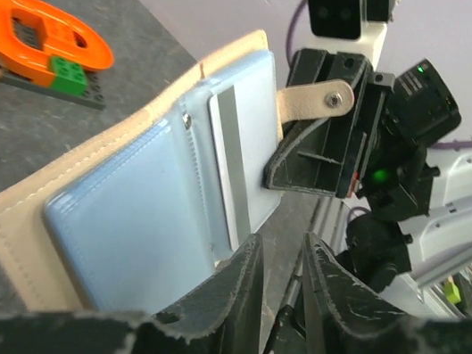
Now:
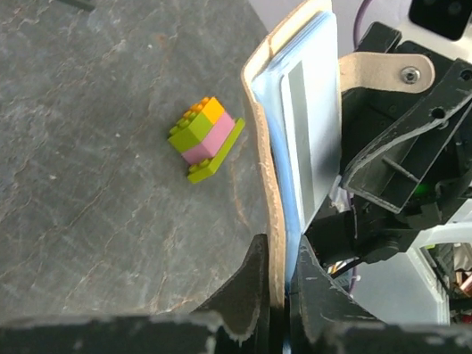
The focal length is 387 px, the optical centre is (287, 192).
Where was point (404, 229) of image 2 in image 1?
[396, 247]
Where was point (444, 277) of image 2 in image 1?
out of view
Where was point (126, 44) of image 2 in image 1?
hidden
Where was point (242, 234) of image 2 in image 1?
hidden
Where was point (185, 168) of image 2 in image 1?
hidden
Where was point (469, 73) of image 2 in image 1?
moved
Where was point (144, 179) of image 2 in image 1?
hidden
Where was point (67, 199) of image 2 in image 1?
hidden
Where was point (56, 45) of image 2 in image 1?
[76, 131]
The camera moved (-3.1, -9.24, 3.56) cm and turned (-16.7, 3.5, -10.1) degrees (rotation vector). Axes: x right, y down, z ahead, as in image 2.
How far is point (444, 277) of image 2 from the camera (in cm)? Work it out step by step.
In image 1: out of view, so can't triangulate
Depth by eye ≈ 102.0 cm
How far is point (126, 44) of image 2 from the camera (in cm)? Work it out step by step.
In image 1: hidden, so can't triangulate
Depth by eye ≈ 37.3 cm
